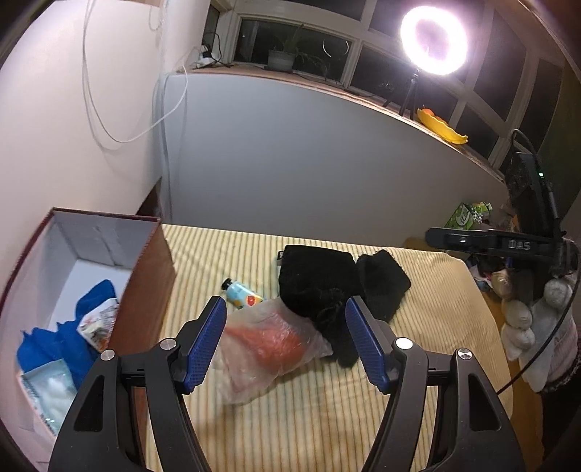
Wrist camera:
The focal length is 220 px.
The depth at the point at (122, 312) is 0.124m.
Between the point at (416, 262) and the point at (285, 147), the one that lies farther from the camera is the point at (285, 147).
In the real scene, the point at (122, 312) and the point at (338, 64) are separated by 1.358m, point to point.
The camera is separated from the point at (234, 352) by 0.193m.
Between the point at (200, 273) and the point at (338, 64), the nearer to the camera turns out to be the point at (200, 273).
The estimated depth of the point at (250, 139) from the camera is 0.548m.
The point at (234, 352) and the point at (285, 147) are 0.526m apart.
